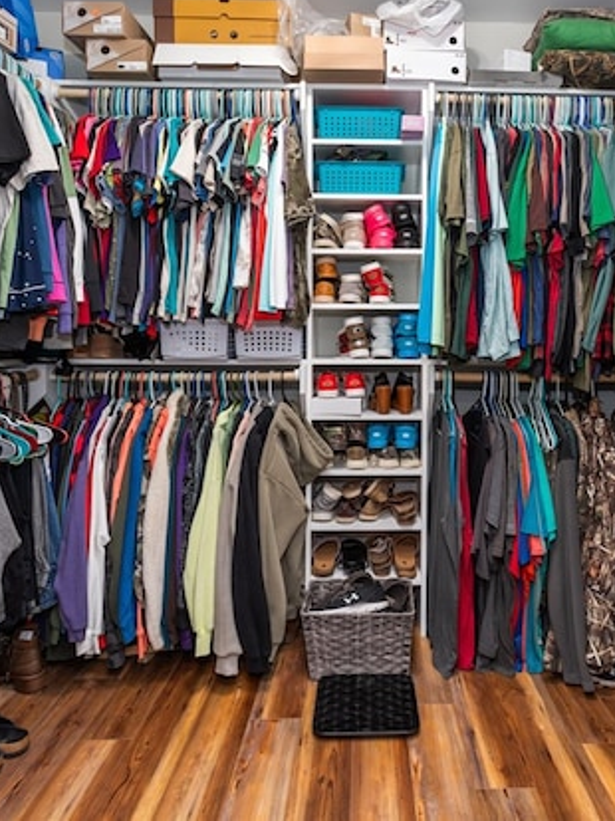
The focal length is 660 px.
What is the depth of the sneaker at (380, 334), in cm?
249.0
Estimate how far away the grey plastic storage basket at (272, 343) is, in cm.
249.2
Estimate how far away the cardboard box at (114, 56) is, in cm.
239.8
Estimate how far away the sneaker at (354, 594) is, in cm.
232.6
